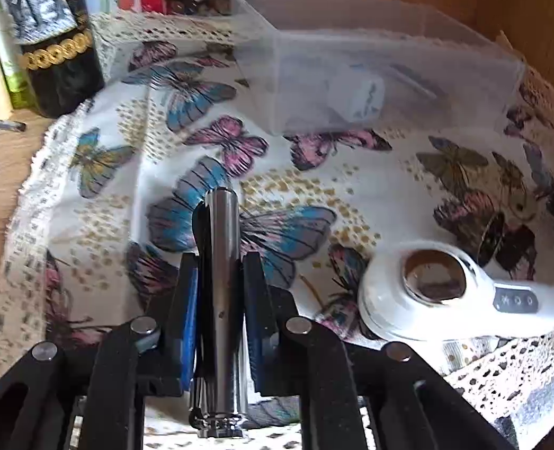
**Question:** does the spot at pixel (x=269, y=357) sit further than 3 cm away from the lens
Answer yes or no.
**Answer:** yes

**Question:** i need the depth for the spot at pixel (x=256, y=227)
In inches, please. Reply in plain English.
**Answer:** The z-distance from the camera to the spot at pixel (x=256, y=227) is 6.5 in.

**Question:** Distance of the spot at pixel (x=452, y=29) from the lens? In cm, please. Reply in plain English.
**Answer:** The estimated depth of the spot at pixel (x=452, y=29) from the camera is 28.4 cm.

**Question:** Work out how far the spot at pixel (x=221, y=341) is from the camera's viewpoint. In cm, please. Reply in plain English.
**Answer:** The camera sees the spot at pixel (x=221, y=341) at a depth of 9.1 cm.

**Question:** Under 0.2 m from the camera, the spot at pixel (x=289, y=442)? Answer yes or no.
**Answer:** yes

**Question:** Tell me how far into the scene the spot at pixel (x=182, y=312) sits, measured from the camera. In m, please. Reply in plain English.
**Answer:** From where the picture was taken, the spot at pixel (x=182, y=312) is about 0.079 m away.

